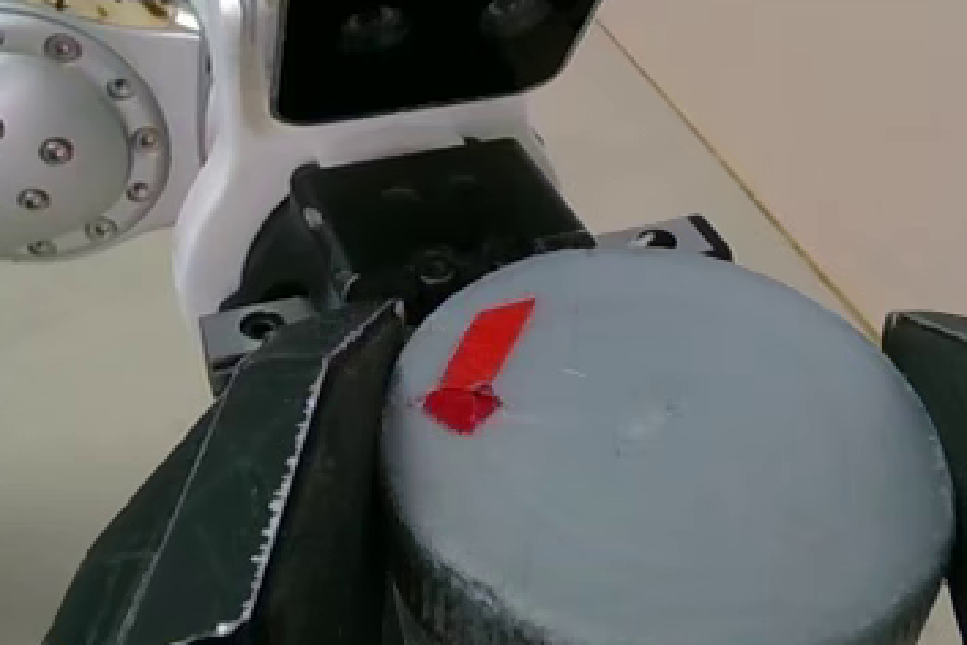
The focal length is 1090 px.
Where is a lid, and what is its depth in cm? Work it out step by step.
Position in the image: (662, 490)
Opposite edges: (389, 501), (949, 501)
Apparent size = 949 - 389 = 560 px
True size ≈ 4.3 cm
Distance from the camera = focal length · true size / apparent size = 1090 · 4.3 / 560 = 8.4 cm
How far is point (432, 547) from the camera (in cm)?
7.8
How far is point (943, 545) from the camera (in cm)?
8.1
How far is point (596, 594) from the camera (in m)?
0.074
